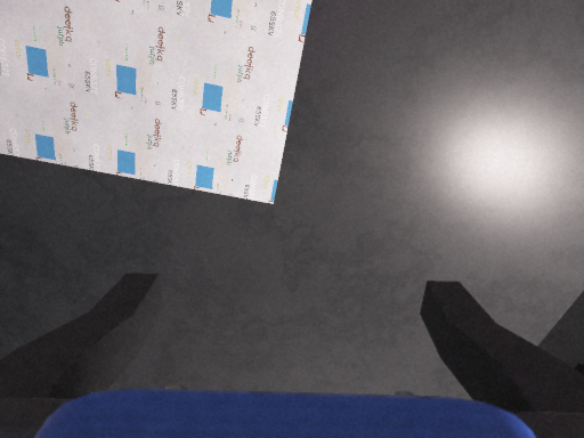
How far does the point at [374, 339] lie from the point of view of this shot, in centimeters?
44.3 cm

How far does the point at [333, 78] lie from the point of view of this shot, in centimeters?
31.6 cm

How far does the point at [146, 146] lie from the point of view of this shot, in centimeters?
34.3 cm

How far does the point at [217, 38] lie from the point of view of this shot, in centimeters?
30.3 cm

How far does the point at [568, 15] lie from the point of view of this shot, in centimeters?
29.4 cm

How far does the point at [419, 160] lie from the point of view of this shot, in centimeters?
34.7 cm

